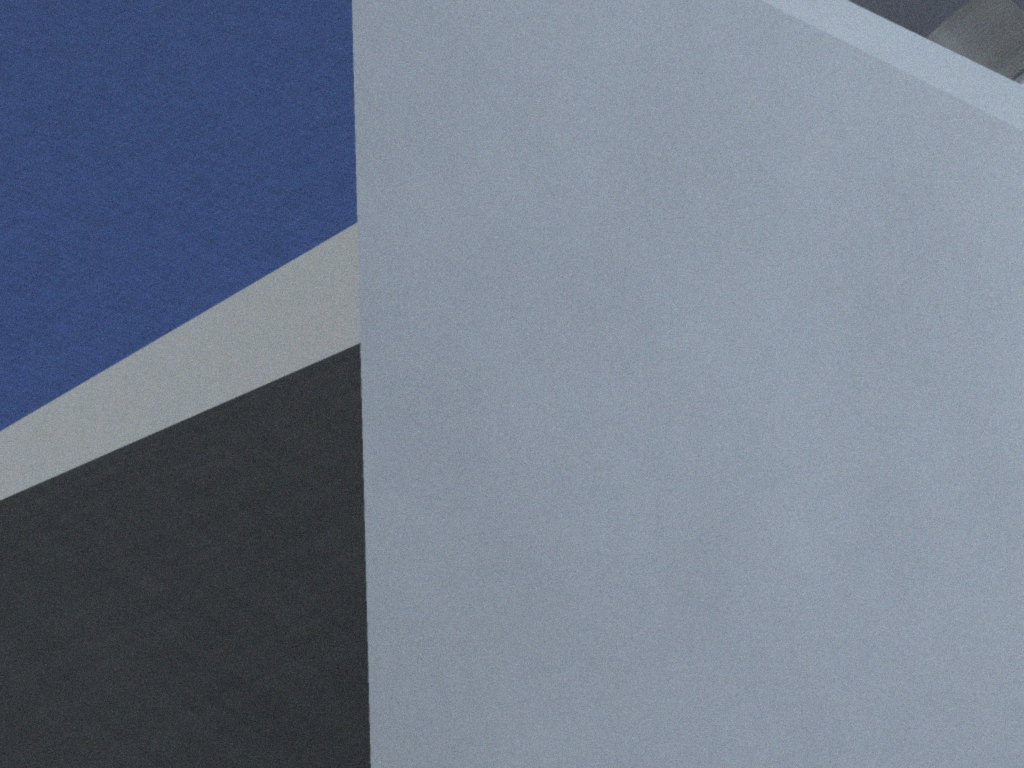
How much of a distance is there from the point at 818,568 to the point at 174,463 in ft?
1.048

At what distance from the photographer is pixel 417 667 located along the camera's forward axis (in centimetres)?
52.1

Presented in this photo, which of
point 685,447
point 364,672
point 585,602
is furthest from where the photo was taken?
point 364,672

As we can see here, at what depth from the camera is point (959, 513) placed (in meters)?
0.387

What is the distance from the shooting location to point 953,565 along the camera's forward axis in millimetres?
391

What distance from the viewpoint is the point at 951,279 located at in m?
0.375

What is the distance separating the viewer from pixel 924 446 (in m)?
0.389

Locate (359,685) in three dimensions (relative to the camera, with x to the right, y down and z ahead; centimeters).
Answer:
(-3.2, 6.3, 63.6)

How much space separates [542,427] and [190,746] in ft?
0.593

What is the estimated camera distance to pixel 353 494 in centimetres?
70.0

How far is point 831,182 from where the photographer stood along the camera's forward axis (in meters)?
0.389

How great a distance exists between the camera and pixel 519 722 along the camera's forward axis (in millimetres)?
498

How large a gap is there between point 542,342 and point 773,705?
2.57 inches

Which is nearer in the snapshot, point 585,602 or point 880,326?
point 880,326

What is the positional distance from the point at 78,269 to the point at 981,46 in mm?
2293

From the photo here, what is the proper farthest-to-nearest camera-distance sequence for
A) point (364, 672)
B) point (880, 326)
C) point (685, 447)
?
point (364, 672) → point (685, 447) → point (880, 326)

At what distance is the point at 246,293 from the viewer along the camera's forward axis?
784 millimetres

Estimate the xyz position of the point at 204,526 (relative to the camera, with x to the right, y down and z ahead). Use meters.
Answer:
(-0.069, 0.032, 0.688)

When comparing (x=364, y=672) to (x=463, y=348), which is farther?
(x=364, y=672)

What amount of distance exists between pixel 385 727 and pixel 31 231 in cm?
226.2

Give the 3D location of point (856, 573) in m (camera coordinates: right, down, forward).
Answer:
(0.046, 0.025, 0.409)

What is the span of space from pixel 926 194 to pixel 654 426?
0.077 meters

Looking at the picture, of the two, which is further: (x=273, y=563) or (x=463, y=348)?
(x=273, y=563)
